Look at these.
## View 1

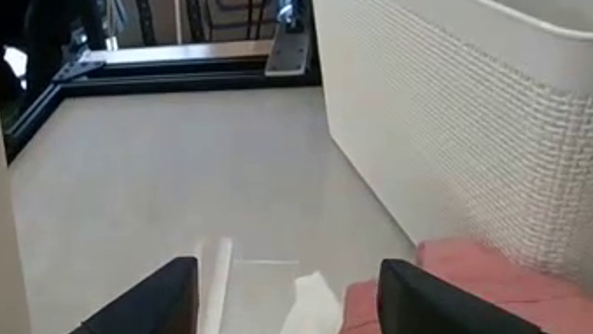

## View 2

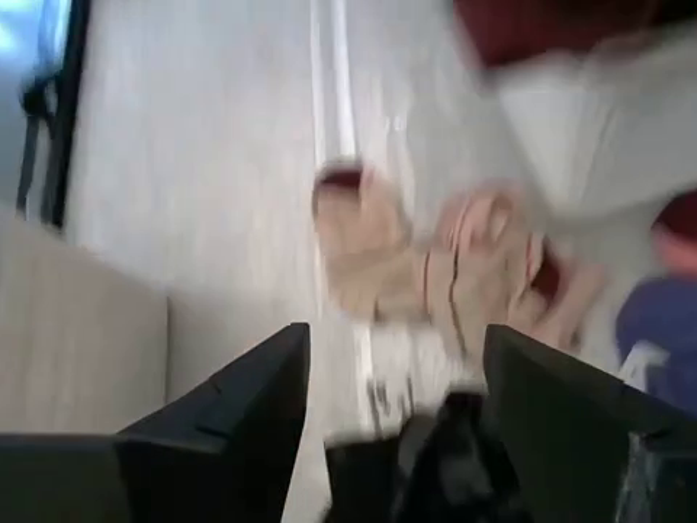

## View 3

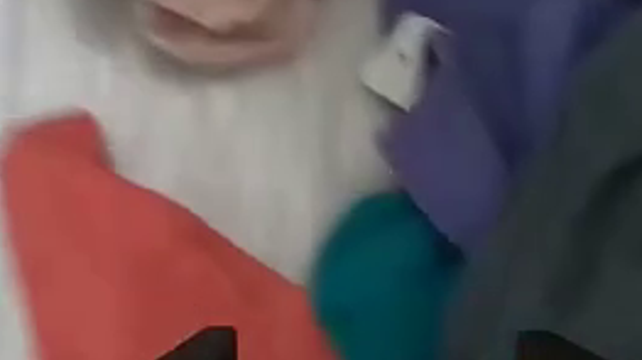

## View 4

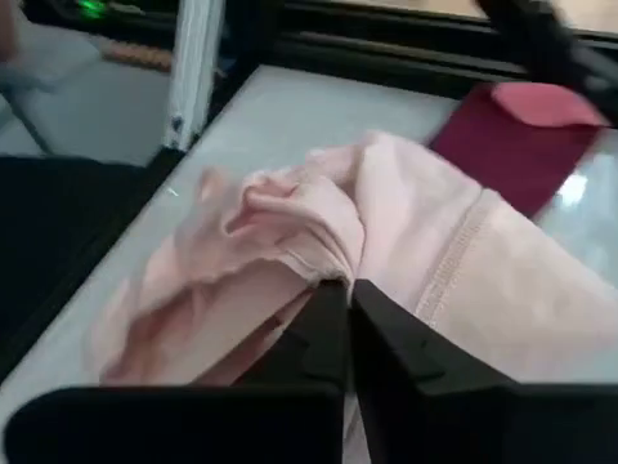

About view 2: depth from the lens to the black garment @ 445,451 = 28 cm
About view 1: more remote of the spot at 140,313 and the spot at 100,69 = The spot at 100,69
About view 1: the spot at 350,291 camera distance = 31 cm
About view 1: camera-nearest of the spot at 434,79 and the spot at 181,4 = The spot at 434,79
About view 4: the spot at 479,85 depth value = 27 cm
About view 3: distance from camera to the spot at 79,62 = 26 cm
